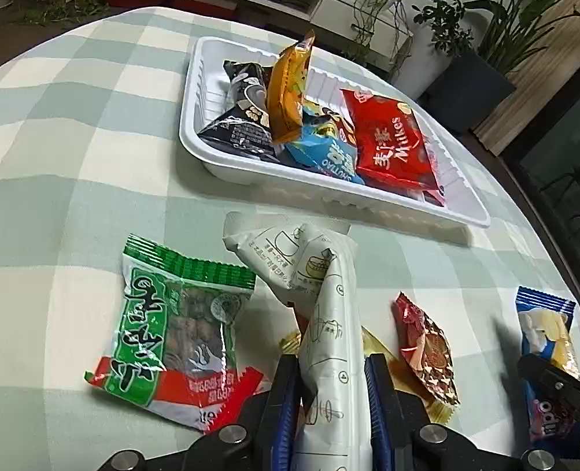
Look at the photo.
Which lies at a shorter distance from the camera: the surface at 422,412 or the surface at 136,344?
surface at 422,412
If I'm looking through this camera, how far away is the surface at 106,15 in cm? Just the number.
133.3
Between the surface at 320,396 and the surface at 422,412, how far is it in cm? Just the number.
2.7
